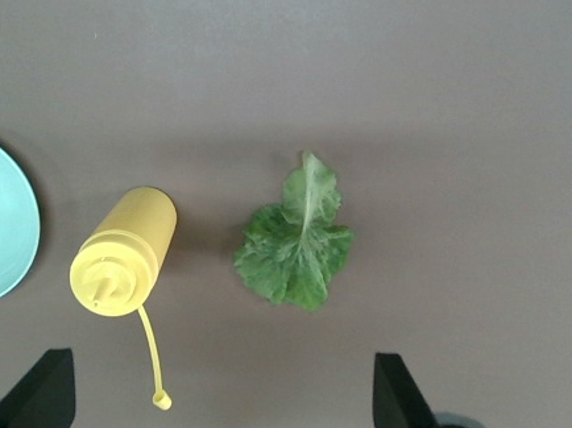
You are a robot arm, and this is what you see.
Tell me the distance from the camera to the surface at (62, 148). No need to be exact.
512 millimeters.
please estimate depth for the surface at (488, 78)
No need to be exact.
516 millimeters.
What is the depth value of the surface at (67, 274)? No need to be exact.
553 millimeters.
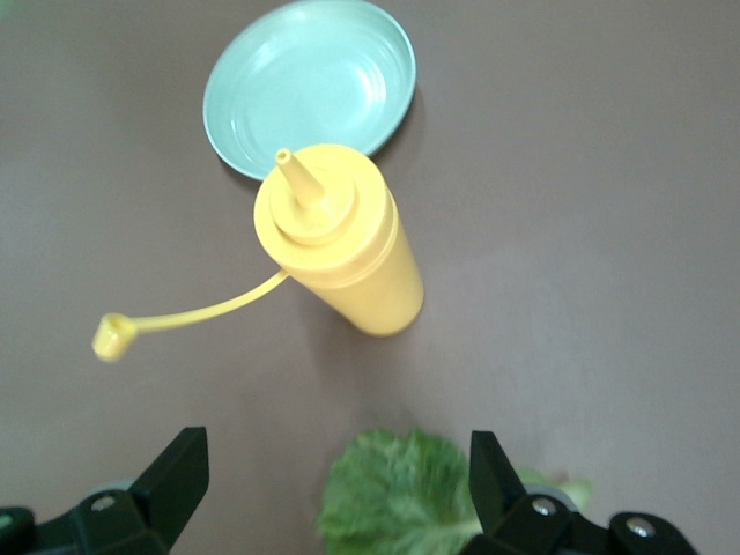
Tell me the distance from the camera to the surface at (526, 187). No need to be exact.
353 millimeters.
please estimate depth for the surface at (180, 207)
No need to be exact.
420 millimeters.
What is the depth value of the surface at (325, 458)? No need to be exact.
323 millimeters.
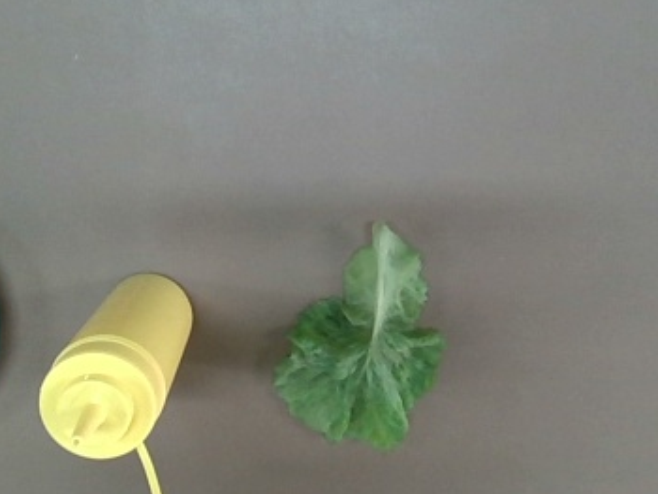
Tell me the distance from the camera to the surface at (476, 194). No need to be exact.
527 millimeters.
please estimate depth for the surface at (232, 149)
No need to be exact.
515 millimeters.
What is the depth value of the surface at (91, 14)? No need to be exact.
493 millimeters.
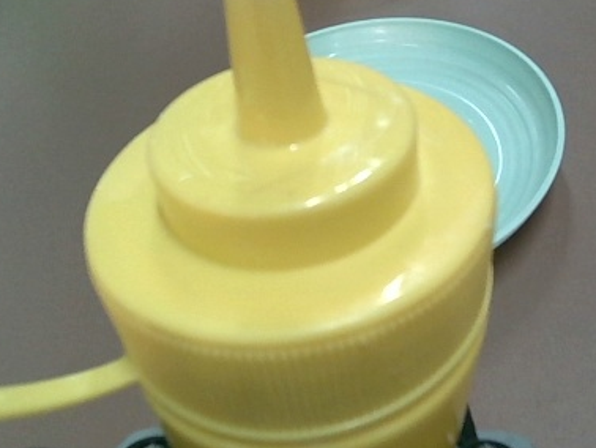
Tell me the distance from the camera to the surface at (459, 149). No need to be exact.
81 millimeters.
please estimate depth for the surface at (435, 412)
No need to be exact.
87 millimeters.
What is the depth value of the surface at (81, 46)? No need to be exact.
485 millimeters.
